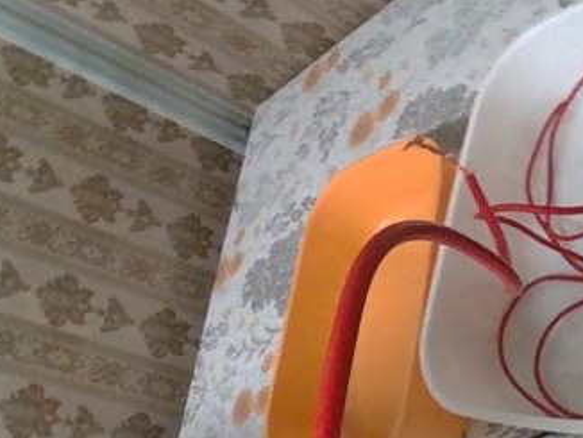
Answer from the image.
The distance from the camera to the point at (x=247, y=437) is 66.9 cm.
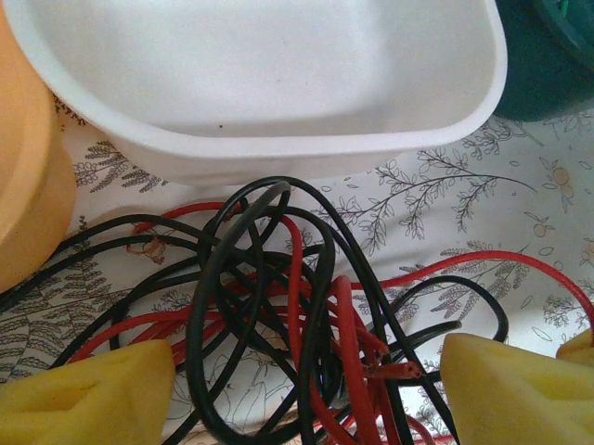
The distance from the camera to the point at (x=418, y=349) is 17.2 cm.
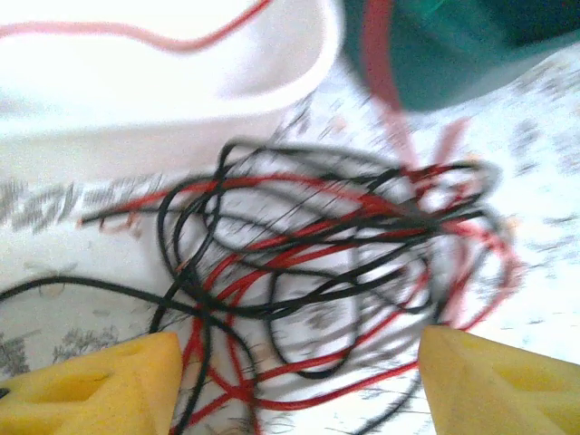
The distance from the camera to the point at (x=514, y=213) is 22.1 cm.
